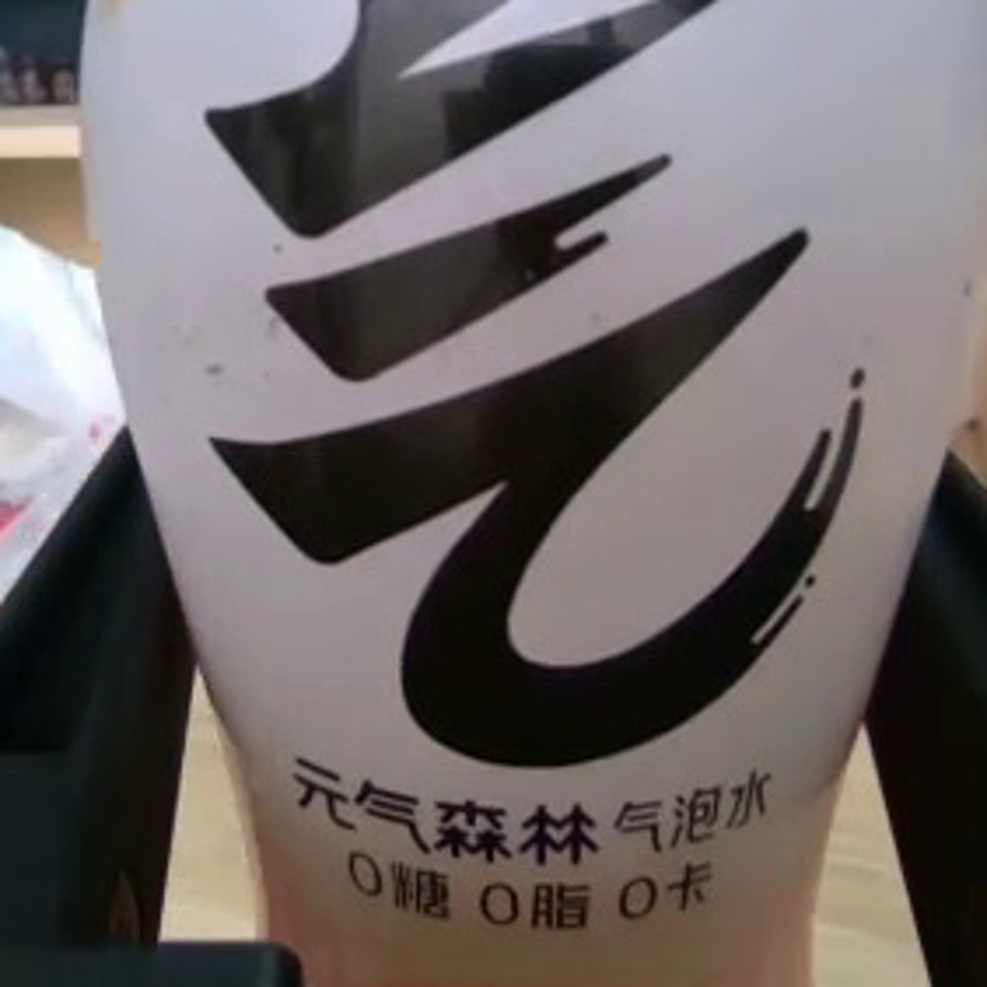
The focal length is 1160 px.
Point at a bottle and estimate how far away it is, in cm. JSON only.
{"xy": [544, 439], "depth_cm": 7.1}
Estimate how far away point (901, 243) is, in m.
0.071
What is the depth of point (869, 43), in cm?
6.6
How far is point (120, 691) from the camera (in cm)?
8.4
